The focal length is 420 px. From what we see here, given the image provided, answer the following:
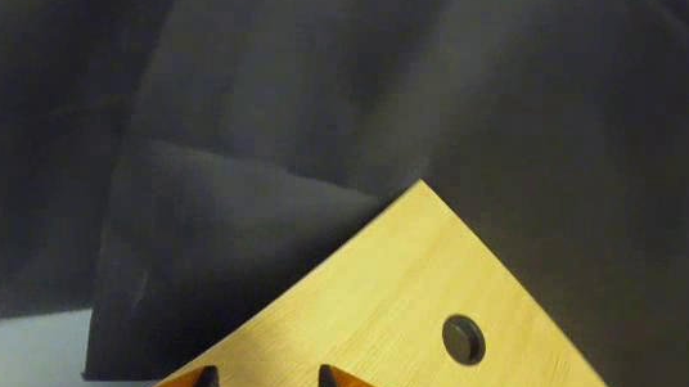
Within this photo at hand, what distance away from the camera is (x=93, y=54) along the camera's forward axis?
0.280 metres

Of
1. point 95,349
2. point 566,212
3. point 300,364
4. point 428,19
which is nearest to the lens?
point 300,364

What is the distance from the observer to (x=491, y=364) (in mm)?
342

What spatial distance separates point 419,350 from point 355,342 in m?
0.064

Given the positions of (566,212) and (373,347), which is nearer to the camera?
(373,347)

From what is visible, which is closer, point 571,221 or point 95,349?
point 571,221

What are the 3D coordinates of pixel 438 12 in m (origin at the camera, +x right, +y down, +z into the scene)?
(0.084, -0.168, 0.306)

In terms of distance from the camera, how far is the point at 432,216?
45.0cm

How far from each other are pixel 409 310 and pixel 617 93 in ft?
0.967

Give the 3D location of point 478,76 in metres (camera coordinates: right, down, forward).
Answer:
(0.132, -0.124, 0.365)

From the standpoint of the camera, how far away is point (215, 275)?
19.91 inches

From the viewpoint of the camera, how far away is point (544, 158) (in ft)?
1.245

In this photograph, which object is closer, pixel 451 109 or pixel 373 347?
pixel 373 347

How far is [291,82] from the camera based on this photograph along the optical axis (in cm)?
36.0

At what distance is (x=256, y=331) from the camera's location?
251 millimetres

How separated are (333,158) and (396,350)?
0.232m

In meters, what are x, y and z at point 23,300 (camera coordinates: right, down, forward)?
(-0.581, 0.231, 0.564)

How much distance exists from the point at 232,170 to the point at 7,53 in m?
0.260

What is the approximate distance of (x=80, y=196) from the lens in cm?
43.0

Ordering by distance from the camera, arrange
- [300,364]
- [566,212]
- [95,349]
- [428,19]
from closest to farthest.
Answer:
[300,364], [428,19], [566,212], [95,349]

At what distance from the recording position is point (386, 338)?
0.302 m

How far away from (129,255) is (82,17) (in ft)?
1.157

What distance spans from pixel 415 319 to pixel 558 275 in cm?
20.9
